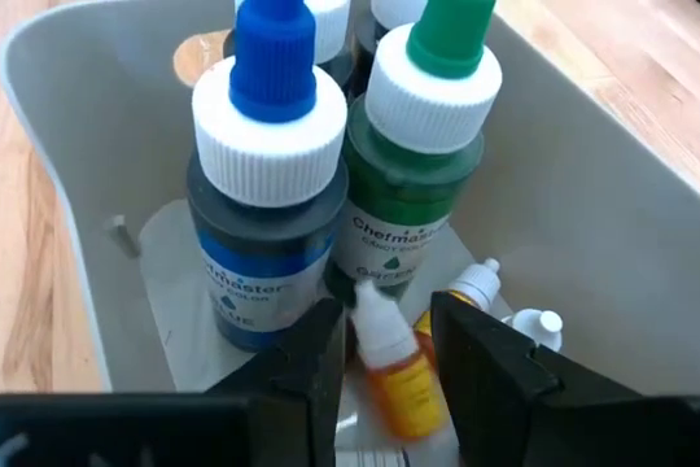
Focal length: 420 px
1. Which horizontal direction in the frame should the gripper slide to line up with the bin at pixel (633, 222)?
right
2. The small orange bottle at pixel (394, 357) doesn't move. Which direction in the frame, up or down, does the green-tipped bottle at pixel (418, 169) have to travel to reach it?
down
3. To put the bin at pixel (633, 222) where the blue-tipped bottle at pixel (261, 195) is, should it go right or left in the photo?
left
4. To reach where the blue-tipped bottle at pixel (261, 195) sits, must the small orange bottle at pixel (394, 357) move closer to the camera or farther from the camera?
closer
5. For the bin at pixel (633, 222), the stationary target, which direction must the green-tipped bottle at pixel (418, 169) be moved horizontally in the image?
right
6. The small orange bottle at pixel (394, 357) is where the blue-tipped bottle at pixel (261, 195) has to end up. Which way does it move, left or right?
right
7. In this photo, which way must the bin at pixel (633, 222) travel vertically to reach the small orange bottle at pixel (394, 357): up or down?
down
